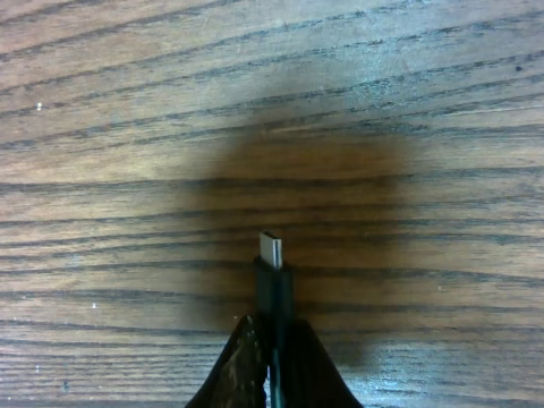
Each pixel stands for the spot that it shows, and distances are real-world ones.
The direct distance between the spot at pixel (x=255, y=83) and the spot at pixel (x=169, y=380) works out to 9 cm.
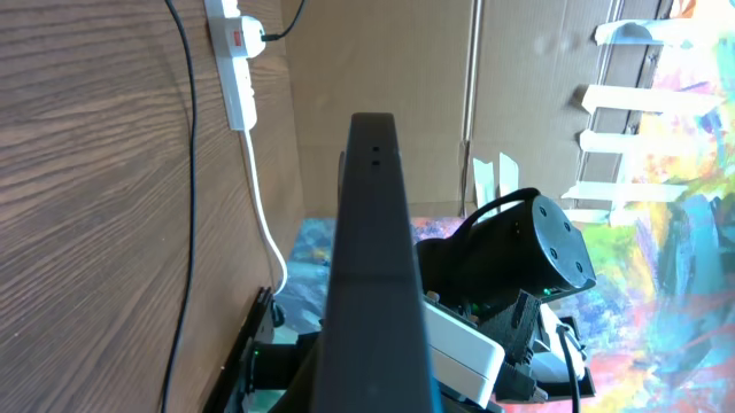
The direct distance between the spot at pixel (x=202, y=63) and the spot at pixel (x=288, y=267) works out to 78 cm.
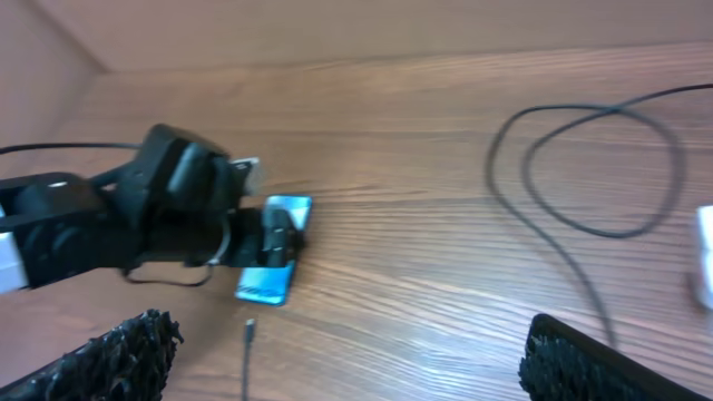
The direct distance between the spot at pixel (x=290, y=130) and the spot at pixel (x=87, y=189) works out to 37 cm.
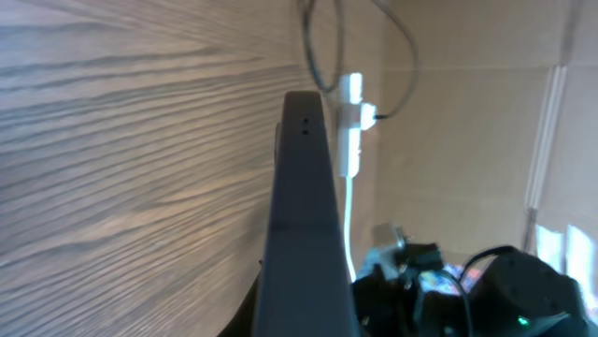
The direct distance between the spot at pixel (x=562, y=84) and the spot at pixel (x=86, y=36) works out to 98 cm.
